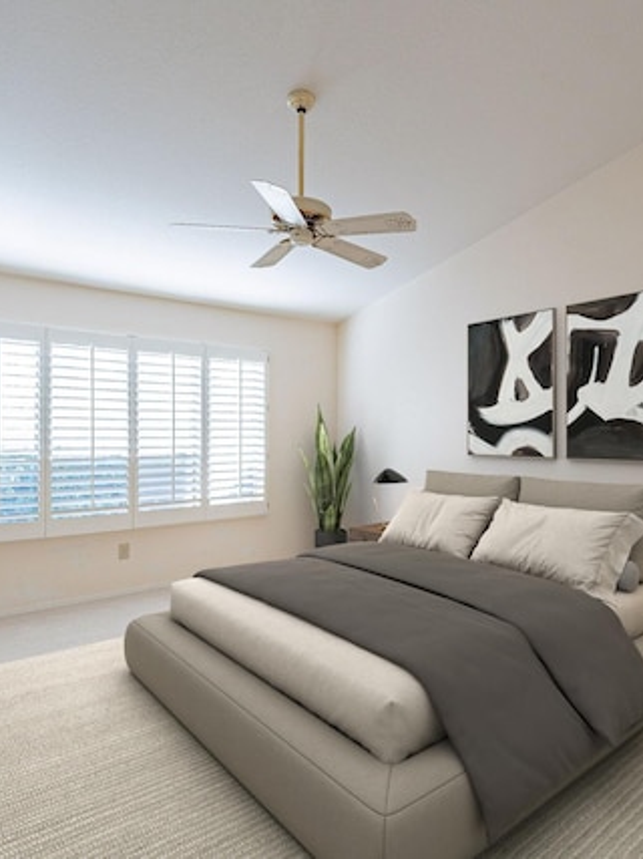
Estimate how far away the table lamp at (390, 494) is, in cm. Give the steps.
Endpoints: (387, 467), (387, 521)
True size: about 44.1 cm
Apparent size = 521 - 467 = 54 px
Focal length: about 580 px
Depth = focal length * true size / apparent size = 580 * 44.1 / 54 = 473.7 cm
